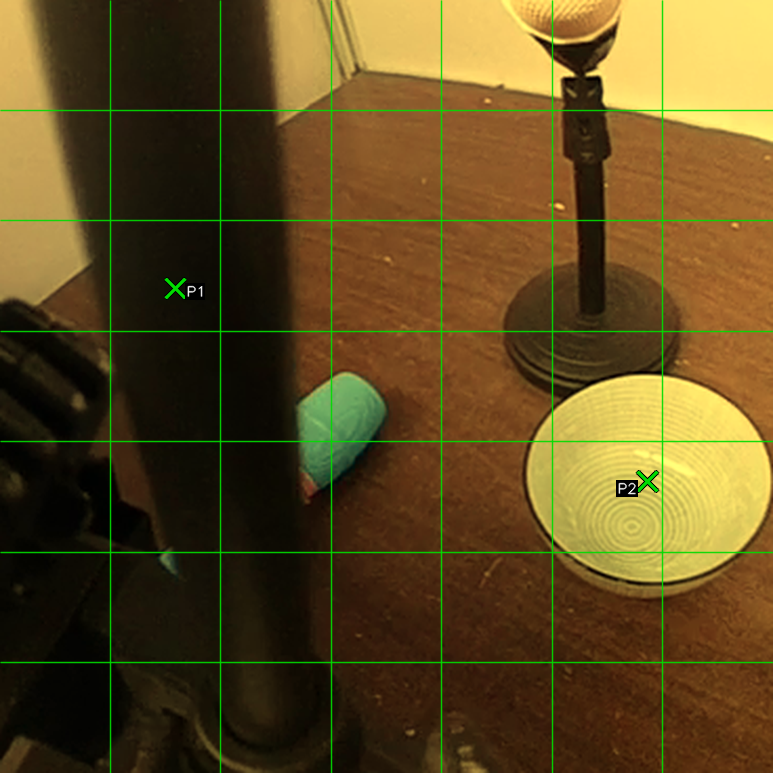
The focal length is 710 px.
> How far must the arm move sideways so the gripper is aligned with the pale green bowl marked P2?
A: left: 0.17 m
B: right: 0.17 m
B: right: 0.17 m
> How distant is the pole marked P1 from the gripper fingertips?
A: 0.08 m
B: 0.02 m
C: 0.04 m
A: 0.08 m
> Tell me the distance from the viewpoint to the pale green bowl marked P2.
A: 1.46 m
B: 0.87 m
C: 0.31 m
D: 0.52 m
C: 0.31 m
